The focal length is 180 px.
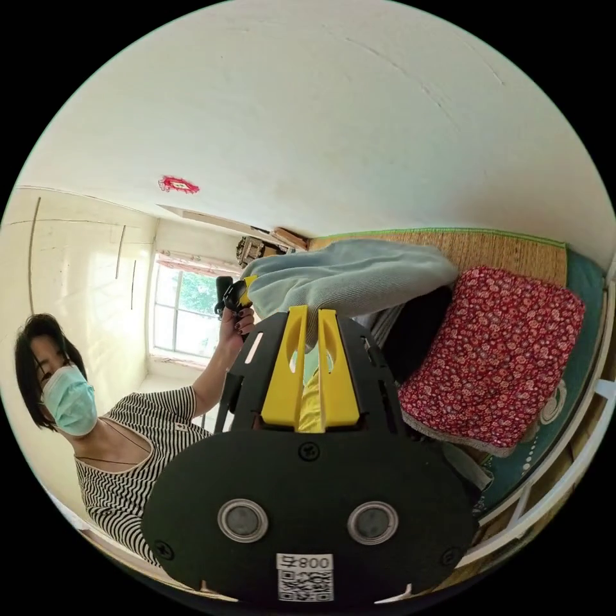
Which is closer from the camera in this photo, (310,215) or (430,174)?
(430,174)

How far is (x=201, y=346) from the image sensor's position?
367.3 centimetres

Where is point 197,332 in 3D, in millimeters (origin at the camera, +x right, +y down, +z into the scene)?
(-2527, 387, 3560)

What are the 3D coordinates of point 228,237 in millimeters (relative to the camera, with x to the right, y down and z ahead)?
(-1616, -1489, 3110)

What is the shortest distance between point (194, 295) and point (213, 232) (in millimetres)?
1319

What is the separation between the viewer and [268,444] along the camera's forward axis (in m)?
0.047

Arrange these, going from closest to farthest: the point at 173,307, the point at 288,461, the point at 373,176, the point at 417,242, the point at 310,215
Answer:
the point at 288,461 < the point at 373,176 < the point at 417,242 < the point at 310,215 < the point at 173,307

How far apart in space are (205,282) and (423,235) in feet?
12.194

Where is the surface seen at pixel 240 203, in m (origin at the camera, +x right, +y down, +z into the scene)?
(-0.413, -0.650, 0.896)

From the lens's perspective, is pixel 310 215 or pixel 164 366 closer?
pixel 310 215

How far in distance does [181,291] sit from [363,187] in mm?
3939

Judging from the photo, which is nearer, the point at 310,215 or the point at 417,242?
the point at 417,242

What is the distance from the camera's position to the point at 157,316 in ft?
10.283

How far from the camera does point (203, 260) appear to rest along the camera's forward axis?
298.8 cm

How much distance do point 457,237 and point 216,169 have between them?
869mm

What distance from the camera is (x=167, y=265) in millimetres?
2772

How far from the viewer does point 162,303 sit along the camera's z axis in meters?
3.101

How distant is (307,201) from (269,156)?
29.3 centimetres

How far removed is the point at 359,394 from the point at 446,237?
637 mm

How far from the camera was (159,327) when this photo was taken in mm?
3223

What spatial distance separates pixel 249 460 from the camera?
4.2 cm

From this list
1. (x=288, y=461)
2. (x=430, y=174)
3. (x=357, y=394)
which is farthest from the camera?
(x=430, y=174)

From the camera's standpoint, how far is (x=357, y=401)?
0.065m
